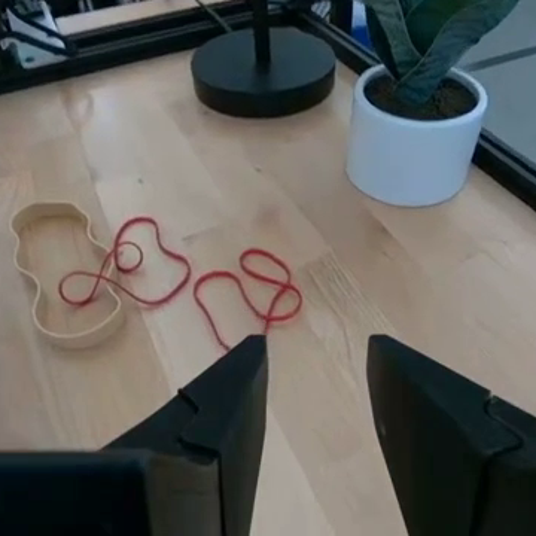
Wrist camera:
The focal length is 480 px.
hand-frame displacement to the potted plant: 10.0 cm right, then 4.8 cm up, then 27.8 cm forward.
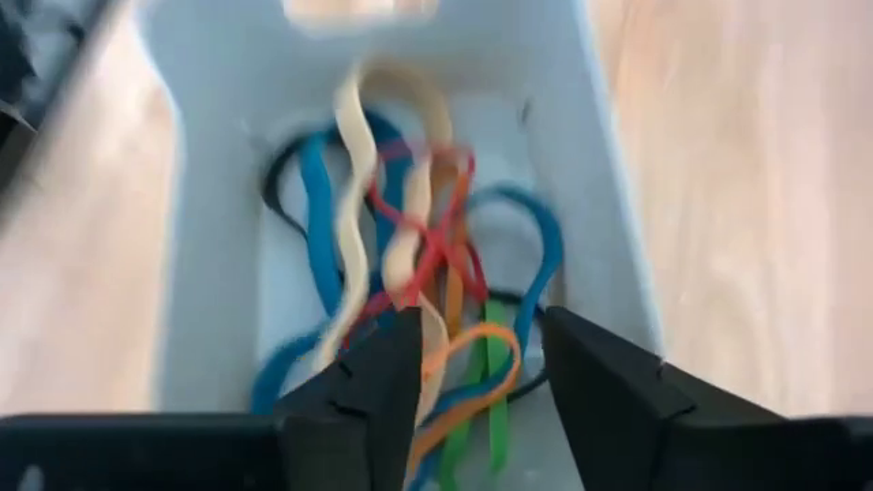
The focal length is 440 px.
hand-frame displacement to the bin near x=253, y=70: 8.5 cm left, then 6.1 cm up, then 9.5 cm forward.
